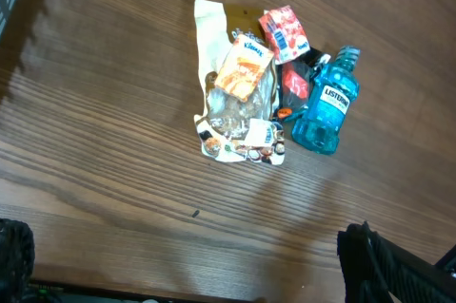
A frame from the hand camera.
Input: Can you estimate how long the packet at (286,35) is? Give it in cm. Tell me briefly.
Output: Maybe 7.1 centimeters.
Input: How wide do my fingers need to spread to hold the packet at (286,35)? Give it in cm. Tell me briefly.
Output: Around 5.0 centimeters across.
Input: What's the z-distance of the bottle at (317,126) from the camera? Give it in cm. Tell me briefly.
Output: 46.6 centimeters from the camera.
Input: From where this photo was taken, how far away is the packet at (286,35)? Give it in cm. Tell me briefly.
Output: Depth: 41.5 centimeters.
